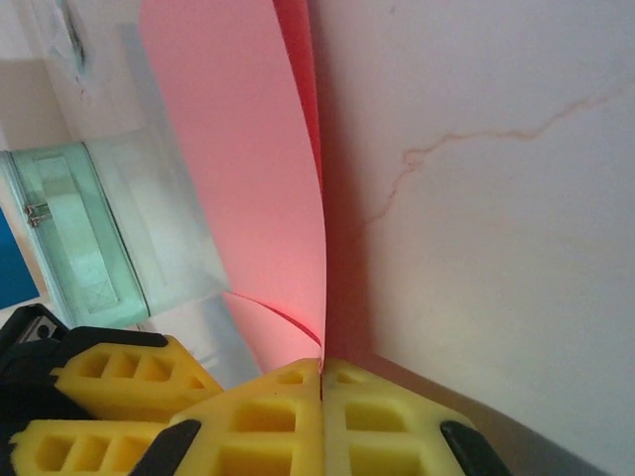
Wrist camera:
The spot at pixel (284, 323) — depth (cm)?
13.7
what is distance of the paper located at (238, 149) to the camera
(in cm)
12.2
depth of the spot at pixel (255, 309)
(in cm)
15.7
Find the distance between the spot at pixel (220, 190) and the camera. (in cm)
14.7
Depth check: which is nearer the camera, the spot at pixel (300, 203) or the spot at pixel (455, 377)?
spot at pixel (455, 377)
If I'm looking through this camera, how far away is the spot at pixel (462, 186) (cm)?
6.1
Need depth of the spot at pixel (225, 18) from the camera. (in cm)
10.3
